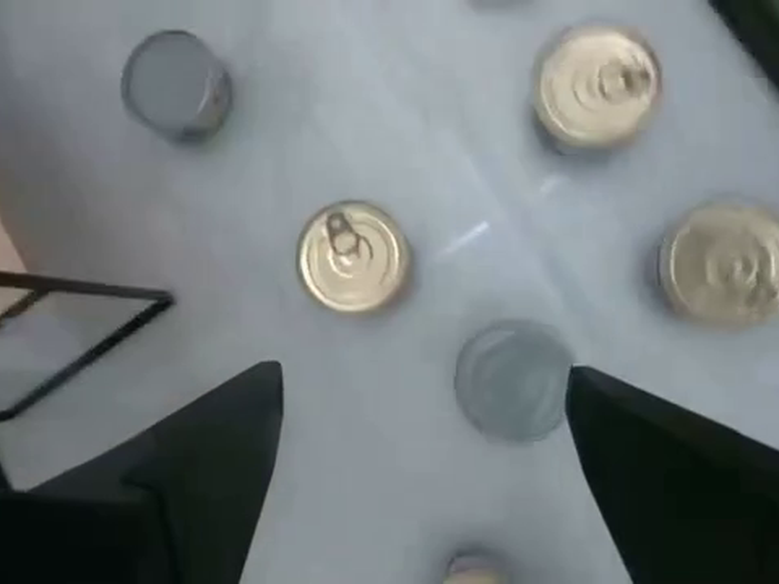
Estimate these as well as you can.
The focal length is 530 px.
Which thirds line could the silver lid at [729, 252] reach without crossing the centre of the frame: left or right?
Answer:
right
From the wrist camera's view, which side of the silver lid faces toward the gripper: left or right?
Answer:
left
